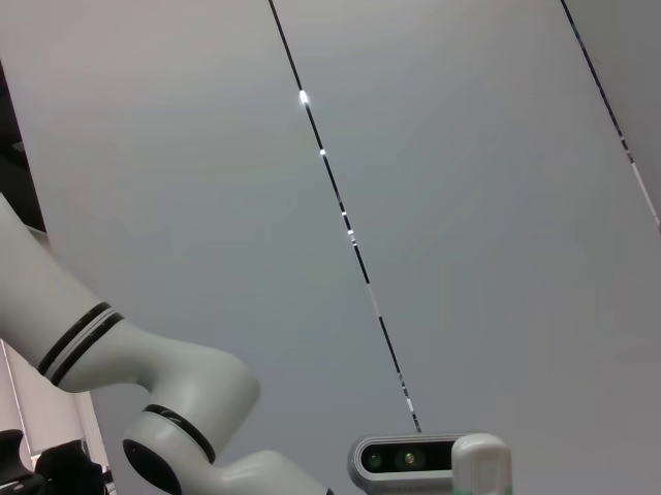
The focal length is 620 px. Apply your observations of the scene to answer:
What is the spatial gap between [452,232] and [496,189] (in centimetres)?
8.5

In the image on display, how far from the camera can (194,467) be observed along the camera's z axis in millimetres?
462

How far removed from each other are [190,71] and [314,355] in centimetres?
42.4

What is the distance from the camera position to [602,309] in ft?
2.787

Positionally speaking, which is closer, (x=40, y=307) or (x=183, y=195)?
(x=40, y=307)

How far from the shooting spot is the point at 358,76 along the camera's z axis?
34.18 inches

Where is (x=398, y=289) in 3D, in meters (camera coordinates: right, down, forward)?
(0.083, 0.055, 0.852)

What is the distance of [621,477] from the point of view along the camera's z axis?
82.5 cm

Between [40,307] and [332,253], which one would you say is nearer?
[40,307]

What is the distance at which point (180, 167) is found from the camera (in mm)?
855

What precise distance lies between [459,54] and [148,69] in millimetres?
429

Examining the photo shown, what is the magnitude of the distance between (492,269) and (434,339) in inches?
4.90

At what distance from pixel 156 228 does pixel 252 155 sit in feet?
0.536

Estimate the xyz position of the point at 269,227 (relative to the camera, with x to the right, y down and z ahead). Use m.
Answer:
(-0.093, -0.029, 0.849)

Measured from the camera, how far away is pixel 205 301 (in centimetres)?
84.0

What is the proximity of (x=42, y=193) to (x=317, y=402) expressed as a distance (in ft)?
1.524

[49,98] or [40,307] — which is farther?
[49,98]

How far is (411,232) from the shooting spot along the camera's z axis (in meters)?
0.856

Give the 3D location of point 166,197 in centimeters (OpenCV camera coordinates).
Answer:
(-23.1, -7.0, 85.2)

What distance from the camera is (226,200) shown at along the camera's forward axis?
2.793 feet

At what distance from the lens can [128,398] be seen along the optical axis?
2.598 ft
